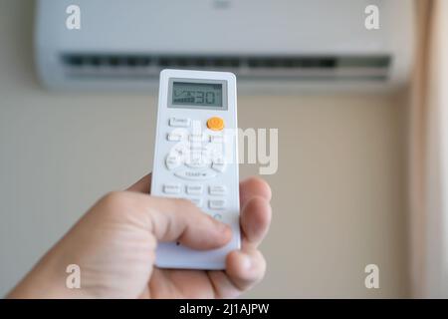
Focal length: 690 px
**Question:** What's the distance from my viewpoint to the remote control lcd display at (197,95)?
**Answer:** 47.4 centimeters

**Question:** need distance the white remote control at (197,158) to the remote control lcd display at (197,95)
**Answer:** 5.2 centimeters

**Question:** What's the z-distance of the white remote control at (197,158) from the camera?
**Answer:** 44.5 centimeters

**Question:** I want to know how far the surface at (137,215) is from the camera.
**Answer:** 39.7 centimeters

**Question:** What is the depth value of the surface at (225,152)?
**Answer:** 45.1 centimeters

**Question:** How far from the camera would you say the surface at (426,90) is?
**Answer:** 68.3 centimeters

